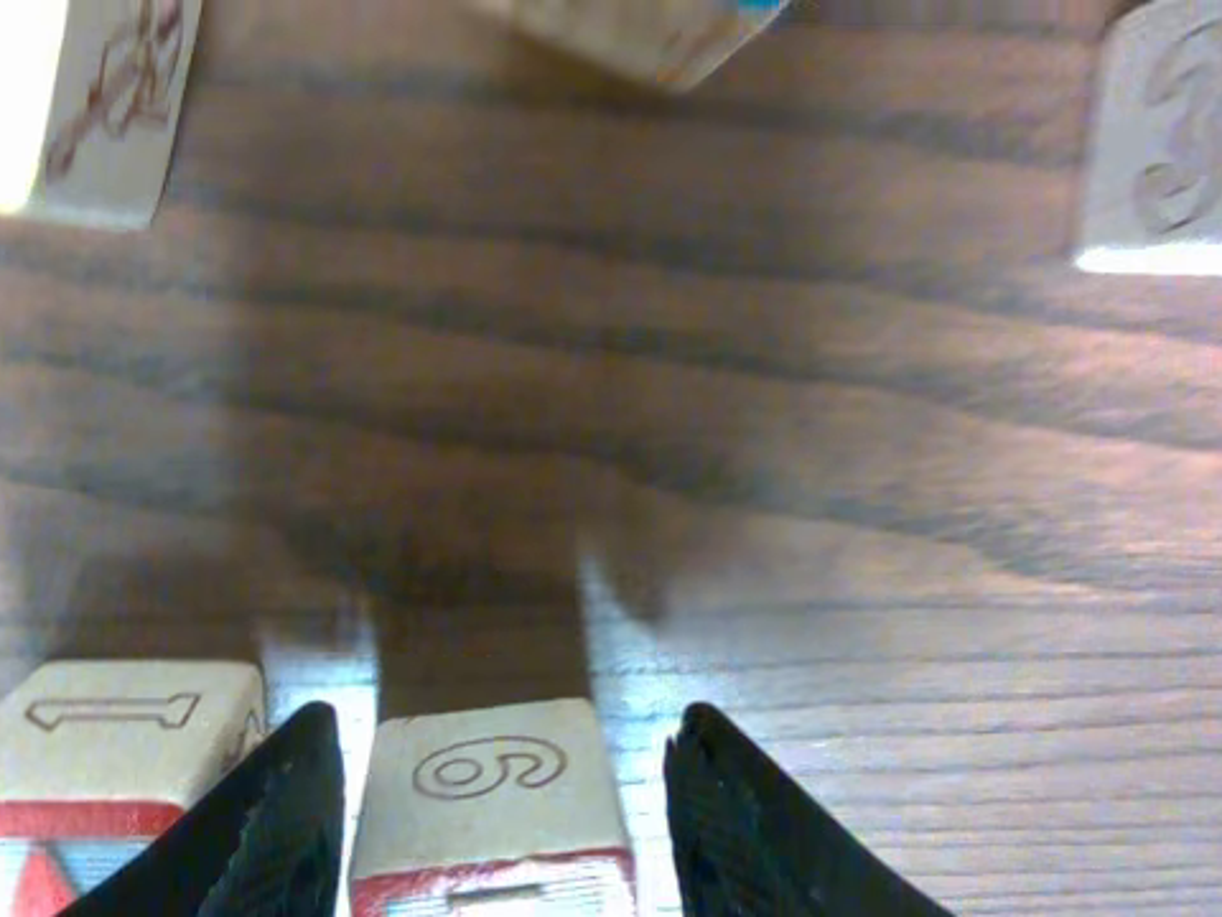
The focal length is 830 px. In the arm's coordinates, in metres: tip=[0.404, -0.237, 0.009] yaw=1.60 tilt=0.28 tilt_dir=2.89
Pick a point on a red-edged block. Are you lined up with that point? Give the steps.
Red-edged block: pixel (492, 790)
Where the gripper would land: (491, 752)
Error right in the picture ≈ 0.000 m
Error up in the picture ≈ -0.003 m
Picture right, in the arm's axes = (cos(yaw), sin(yaw)) = (cos(1.60), sin(1.60)) = (-0.029, 1.000)
Picture up, in the arm's axes = (-sin(yaw), cos(yaw)) = (-1.000, -0.029)
Move = error right × picture right + error up × picture up = 0.000 × (-0.029, 1.000) + (-0.003) × (-1.000, -0.029) = (0.003, 0.000) m
New position = tip + move = (0.404, -0.237) + (0.003, 0.000) = (0.407, -0.237) m
Length of the move = √(0.003² + 0.000²) = 0.003 m
Lined up (within 0.02 m)? 0.003 < 0.02, so yes
